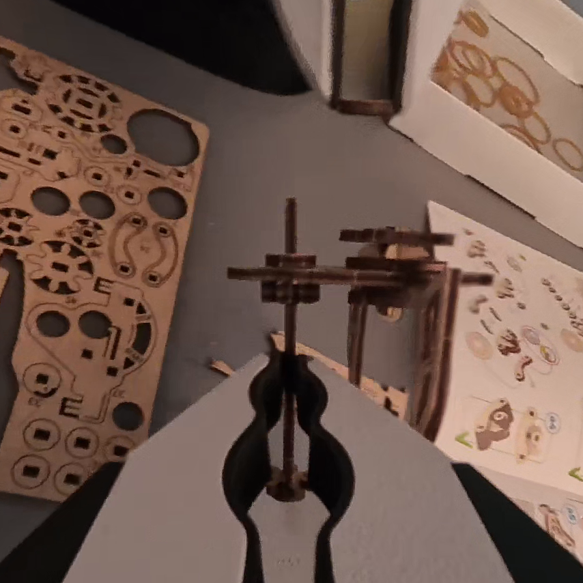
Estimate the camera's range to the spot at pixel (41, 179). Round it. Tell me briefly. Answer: Roughly 0.22 metres.
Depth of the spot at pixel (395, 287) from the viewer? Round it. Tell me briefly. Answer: 0.13 metres.
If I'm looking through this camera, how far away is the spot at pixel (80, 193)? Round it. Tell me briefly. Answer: Roughly 0.22 metres.
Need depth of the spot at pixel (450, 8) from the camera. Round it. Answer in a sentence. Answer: It's 0.14 metres away.
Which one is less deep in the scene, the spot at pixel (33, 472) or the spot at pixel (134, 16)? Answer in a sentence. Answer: The spot at pixel (33, 472) is nearer the lens.
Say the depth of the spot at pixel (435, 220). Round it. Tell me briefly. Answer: Close to 0.31 metres.
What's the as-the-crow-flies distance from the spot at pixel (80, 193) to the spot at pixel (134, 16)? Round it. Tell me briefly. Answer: Best guess: 0.10 metres.
